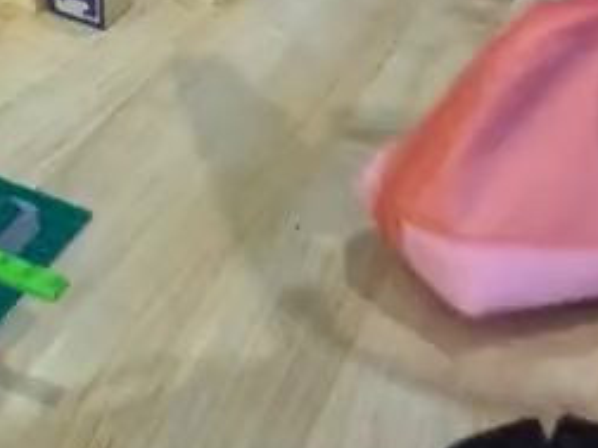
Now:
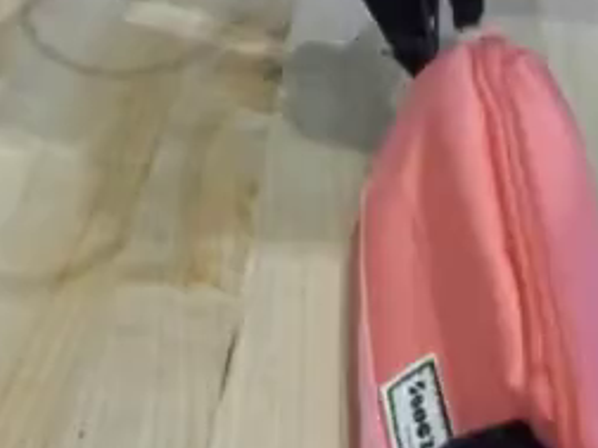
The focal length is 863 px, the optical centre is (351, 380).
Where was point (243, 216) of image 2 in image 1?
hidden
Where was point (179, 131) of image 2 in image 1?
[409, 48]
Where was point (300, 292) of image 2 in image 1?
hidden
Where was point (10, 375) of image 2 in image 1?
[252, 177]
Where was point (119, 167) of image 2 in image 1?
[357, 61]
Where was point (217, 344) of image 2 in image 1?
hidden
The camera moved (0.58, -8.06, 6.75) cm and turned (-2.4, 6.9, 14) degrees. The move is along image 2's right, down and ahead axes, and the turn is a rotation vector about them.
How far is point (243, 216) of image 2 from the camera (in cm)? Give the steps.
Match in image 1: hidden, so can't triangulate
Estimated depth: about 34.8 cm
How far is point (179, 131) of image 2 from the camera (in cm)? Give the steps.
Match in image 1: (409, 48)
Lens distortion: small
Without the rotation = (409, 48) rotated by (2.4, -6.9, -14) degrees = (218, 13)
Shift in y = 13 - 131 = -118 px
Pixels from centre = 13 - 380 = -367 px
Depth = (focal length * move down - pixels from centre * move ahead) / shift = (863 * (-8.06) - (-367) * 6.75) / (-118) = (-6955.78 - (-2477.25)) / (-118) = -4478.53 / (-118) = 38.0 cm
